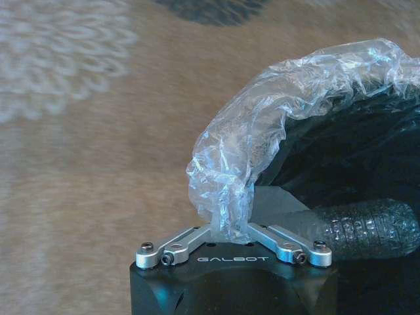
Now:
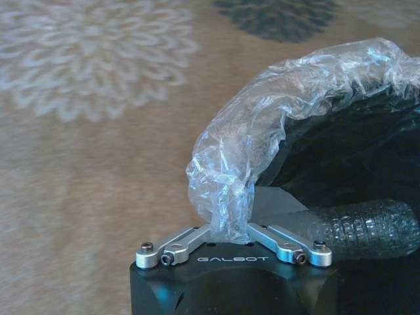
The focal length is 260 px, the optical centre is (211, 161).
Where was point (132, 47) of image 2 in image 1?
[68, 41]
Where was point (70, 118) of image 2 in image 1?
[6, 118]
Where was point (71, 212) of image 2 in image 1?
[17, 213]
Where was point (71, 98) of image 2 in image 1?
[6, 98]
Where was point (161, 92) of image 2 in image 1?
[102, 84]
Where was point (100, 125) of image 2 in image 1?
[40, 122]
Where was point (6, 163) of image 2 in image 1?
out of view
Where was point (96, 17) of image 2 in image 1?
[24, 12]
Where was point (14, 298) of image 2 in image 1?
out of view
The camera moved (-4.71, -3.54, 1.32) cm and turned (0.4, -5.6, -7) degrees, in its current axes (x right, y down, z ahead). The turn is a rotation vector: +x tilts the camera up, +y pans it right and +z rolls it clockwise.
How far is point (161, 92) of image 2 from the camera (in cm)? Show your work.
Same point in image 1: (102, 84)
Lens distortion: small
Corrected for the turn = (102, 84) rotated by (-0.4, 5.6, 7) degrees = (140, 78)
Parallax in x = 140 - 161 = -21 px
Pixels from centre = 140 - 211 = -71 px
Depth = (focal length * move right - pixels from centre * move ahead) / parallax = (260 * (-4.71) - (-71) * 1.32) / (-21) = (-1224.6 - (-93.72)) / (-21) = -1130.88 / (-21) = 53.9 cm
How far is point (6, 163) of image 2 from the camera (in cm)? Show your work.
Same point in image 1: out of view, so can't triangulate
Estimated depth ≈ 44.3 cm
